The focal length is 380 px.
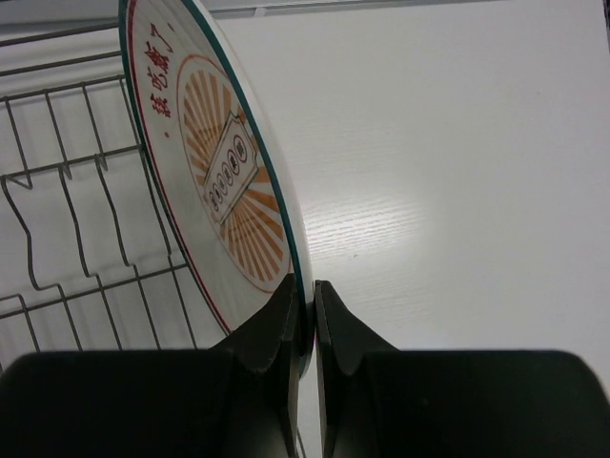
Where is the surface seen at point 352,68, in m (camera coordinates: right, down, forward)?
(0.041, -0.167, 0.377)

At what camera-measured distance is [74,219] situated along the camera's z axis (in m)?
0.327

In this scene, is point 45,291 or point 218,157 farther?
point 45,291

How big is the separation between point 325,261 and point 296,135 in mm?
127

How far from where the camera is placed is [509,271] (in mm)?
405

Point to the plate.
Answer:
(214,181)

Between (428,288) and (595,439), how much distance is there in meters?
0.375

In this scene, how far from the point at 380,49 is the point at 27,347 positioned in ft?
1.426

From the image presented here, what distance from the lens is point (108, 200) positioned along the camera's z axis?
1.092ft

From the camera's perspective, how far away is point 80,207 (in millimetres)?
329

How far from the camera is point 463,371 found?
3.3cm

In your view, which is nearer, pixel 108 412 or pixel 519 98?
pixel 108 412

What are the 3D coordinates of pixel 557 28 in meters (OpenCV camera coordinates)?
(0.276, -0.231, 0.417)

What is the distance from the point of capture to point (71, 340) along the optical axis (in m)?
0.329

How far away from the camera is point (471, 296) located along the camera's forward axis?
0.398m

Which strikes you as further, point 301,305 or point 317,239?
point 317,239

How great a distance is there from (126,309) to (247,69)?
9.91 inches

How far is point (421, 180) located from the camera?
389 millimetres
